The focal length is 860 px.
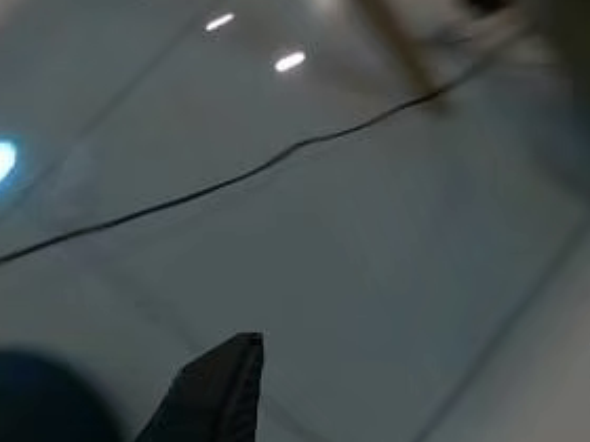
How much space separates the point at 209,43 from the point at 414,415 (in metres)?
0.514

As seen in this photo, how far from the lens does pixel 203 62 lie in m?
1.028

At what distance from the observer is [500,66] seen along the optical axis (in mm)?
921

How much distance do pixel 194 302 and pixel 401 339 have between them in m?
0.219

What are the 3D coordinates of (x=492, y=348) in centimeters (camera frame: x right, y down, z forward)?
(18.8, 12.1, 79.8)

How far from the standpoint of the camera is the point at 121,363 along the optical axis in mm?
875

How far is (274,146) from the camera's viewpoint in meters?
0.947

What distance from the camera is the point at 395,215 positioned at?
87.8 centimetres

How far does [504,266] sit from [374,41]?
0.312 m

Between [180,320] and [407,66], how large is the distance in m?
0.346

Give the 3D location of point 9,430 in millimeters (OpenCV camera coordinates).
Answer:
(-286, 211, 863)

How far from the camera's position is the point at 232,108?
3.227ft

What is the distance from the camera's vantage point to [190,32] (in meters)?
1.054

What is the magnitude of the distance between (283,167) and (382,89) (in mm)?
140

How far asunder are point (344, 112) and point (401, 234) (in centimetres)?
16.3

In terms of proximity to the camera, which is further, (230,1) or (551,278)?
(230,1)

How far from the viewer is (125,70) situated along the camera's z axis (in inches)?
41.36

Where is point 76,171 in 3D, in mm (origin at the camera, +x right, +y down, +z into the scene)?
(-248, -56, 992)

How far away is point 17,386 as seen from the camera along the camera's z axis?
883 mm

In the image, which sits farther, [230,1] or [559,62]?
[230,1]
